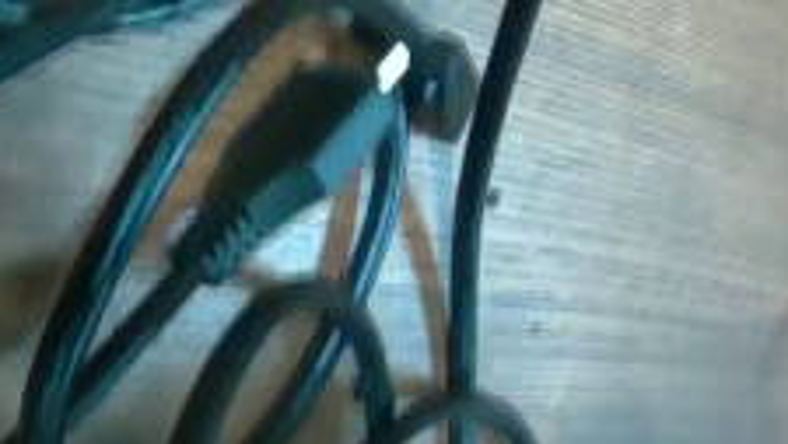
What would you say the width of the connector @ (330, 113) is (centimetres)? Round it. 2 cm
i need the depth for the connector @ (330, 113)
Use centimetres. Round it. 19 cm
